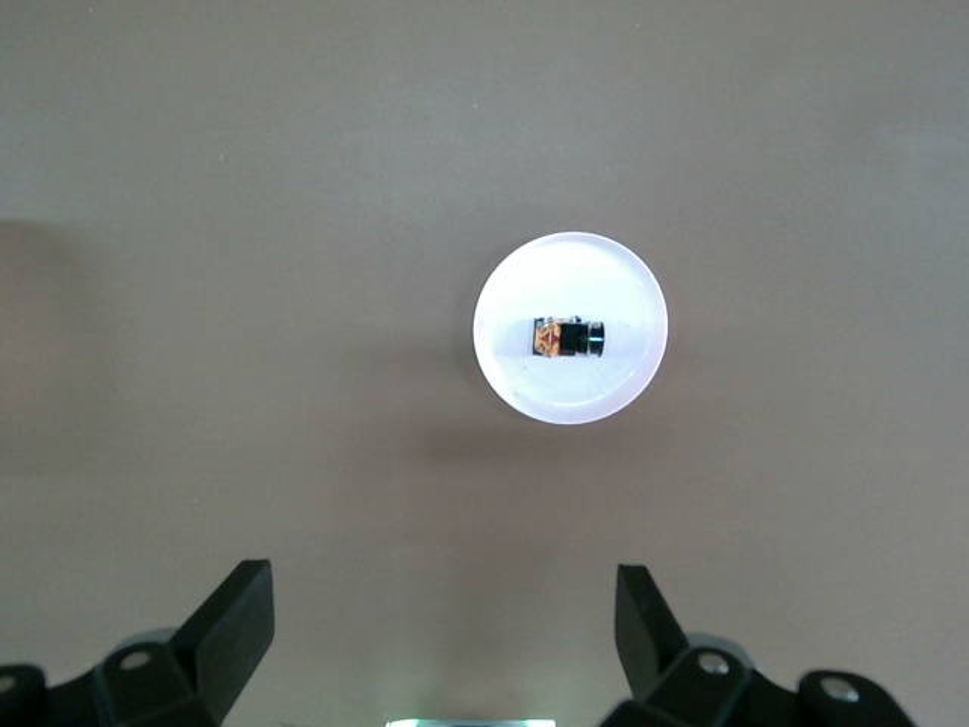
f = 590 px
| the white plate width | 184 millimeters |
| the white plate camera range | 566 millimeters |
